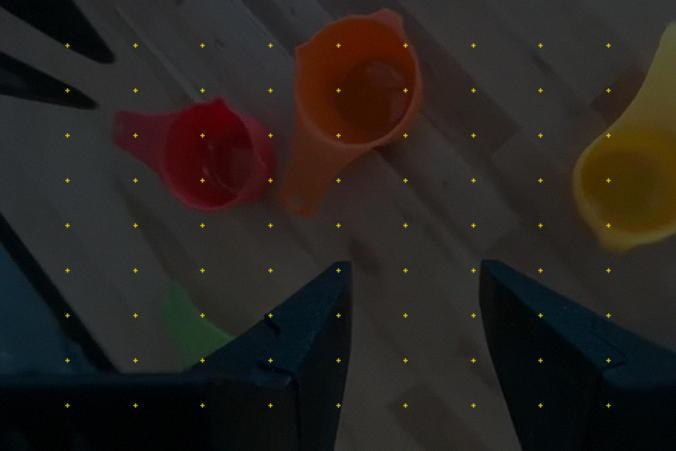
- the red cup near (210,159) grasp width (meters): 0.096
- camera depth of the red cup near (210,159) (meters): 0.375
